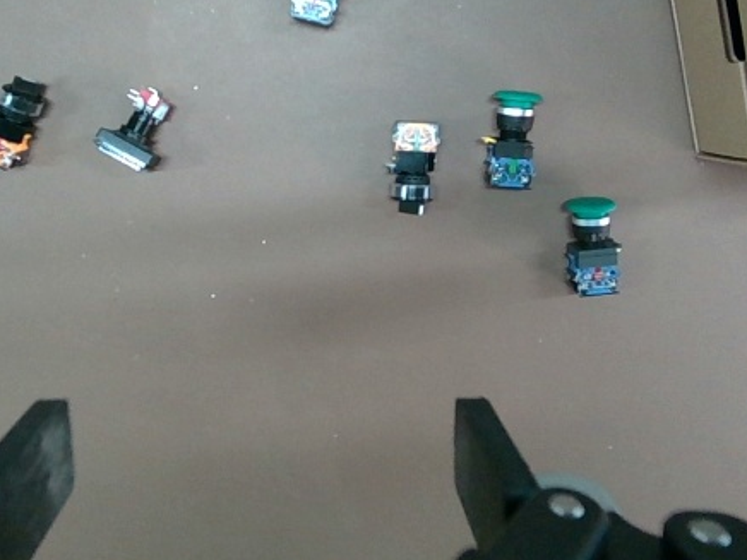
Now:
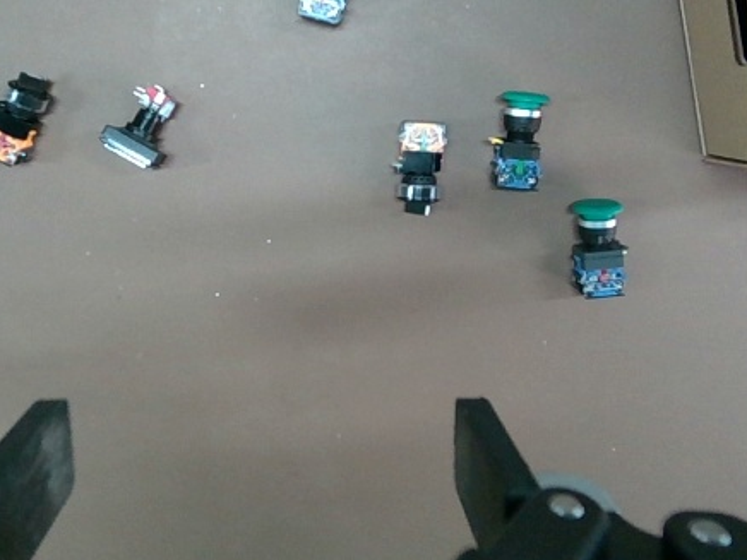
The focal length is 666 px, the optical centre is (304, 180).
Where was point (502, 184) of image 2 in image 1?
[496, 183]
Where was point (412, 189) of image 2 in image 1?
[405, 189]
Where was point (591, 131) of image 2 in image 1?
[584, 129]
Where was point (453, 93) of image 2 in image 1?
[445, 93]
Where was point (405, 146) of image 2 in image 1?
[398, 146]
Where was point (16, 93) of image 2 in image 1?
[10, 97]
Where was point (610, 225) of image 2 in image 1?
[604, 223]
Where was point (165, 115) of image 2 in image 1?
[159, 117]
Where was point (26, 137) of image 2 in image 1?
[21, 141]
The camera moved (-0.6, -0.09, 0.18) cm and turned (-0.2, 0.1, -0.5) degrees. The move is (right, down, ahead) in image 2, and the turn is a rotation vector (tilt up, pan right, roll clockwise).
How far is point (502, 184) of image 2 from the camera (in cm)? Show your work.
Match in image 1: (496, 183)
Lens distortion: small
Without the rotation = (496, 183) rotated by (0.2, -0.1, 0.5) degrees = (495, 182)
Disparity in x = 495 − 502 = -7 px, too small to triangulate
Estimated depth ≈ 53.9 cm
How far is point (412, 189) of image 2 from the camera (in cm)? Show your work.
Match in image 1: (405, 189)
Lens distortion: small
Without the rotation = (405, 189) rotated by (0.2, -0.1, 0.5) degrees = (404, 188)
Disparity in x = 404 − 412 = -8 px, too small to triangulate
Estimated depth ≈ 54.3 cm
